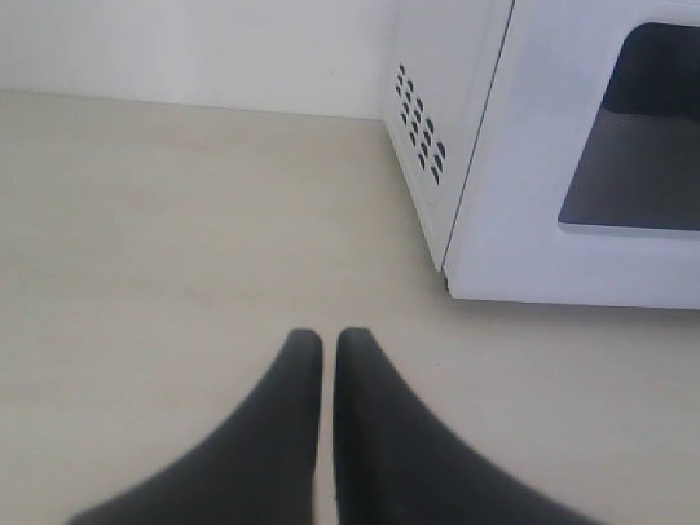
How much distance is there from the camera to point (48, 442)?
31.5 cm

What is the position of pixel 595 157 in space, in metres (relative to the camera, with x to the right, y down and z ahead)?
(0.147, -0.063, 0.384)

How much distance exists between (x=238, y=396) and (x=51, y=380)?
10.1cm

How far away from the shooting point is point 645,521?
0.318 meters

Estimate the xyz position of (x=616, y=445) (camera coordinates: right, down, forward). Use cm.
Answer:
(14.3, 9.8, 35.5)

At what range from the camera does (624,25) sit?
328 mm

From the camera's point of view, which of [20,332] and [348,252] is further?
[348,252]

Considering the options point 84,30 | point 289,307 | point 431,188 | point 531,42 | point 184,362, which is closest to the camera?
point 531,42

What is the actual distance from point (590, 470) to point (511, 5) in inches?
9.76

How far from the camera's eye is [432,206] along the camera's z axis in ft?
1.521

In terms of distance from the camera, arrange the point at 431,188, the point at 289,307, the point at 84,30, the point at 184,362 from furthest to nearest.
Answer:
the point at 84,30 > the point at 431,188 > the point at 289,307 > the point at 184,362

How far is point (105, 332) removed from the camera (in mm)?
381

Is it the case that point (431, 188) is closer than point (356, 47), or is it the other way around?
point (431, 188)

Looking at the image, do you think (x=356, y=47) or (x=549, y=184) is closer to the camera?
(x=549, y=184)

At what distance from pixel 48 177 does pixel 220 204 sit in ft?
0.474

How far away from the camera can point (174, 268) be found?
0.439 m

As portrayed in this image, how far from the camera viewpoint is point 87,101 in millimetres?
656

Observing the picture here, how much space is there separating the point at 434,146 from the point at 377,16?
22.3 cm

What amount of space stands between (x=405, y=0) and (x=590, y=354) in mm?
369

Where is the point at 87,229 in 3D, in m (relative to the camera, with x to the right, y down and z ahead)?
(-0.193, -0.024, 0.466)

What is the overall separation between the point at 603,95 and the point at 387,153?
0.297 meters

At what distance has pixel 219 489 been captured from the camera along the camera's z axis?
0.211 feet

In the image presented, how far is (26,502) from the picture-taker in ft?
0.947
